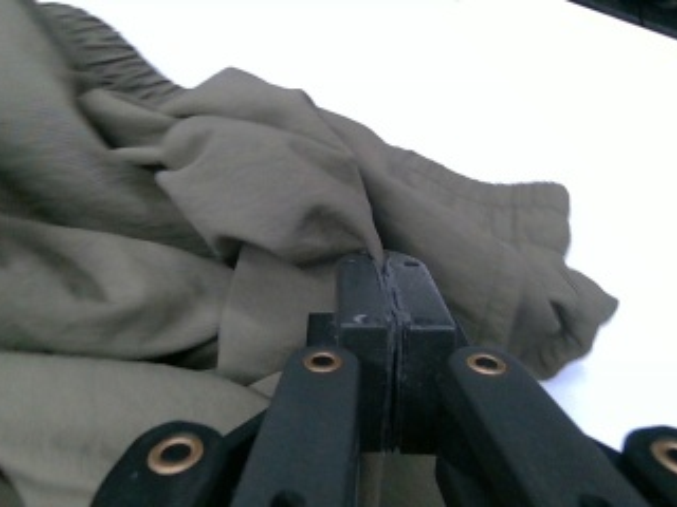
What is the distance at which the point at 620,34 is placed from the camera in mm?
324

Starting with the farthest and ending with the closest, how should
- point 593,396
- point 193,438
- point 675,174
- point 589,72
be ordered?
point 589,72, point 675,174, point 593,396, point 193,438

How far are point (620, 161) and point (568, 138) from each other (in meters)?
0.027

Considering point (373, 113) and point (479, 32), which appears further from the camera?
point (479, 32)

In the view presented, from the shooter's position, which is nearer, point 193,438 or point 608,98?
point 193,438

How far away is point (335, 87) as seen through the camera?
9.81 inches

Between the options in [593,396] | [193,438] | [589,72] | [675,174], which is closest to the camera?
[193,438]

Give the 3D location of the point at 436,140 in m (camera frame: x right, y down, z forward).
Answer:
(0.049, -0.056, 0.230)

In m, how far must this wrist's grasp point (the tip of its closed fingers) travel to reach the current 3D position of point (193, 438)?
0.062

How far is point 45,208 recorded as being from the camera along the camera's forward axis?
17.7 centimetres

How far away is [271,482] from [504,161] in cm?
20.7

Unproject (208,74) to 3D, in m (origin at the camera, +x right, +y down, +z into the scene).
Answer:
(-0.072, -0.099, 0.252)

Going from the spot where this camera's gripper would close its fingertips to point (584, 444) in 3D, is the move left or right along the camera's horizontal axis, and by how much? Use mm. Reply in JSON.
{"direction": "right", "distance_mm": 22}

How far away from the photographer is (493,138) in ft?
0.760

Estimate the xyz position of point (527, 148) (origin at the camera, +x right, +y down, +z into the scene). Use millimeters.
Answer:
(94, -52, 229)

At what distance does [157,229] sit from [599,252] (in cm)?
18.4

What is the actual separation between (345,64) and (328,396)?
0.233 metres

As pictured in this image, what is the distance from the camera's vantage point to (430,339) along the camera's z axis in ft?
0.253

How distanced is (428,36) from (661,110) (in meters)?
0.134

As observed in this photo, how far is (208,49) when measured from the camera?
0.264 m

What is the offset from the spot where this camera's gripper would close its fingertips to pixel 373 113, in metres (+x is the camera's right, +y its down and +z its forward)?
(0.011, -0.080, 0.126)

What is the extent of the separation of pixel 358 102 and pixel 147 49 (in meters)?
0.128

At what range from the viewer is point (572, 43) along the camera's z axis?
31.5 cm

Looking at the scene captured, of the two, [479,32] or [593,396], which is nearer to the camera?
[593,396]

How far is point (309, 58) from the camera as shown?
262mm

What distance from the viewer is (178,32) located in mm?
272

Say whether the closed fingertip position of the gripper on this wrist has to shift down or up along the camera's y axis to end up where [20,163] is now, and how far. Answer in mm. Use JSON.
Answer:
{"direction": "up", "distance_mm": 40}
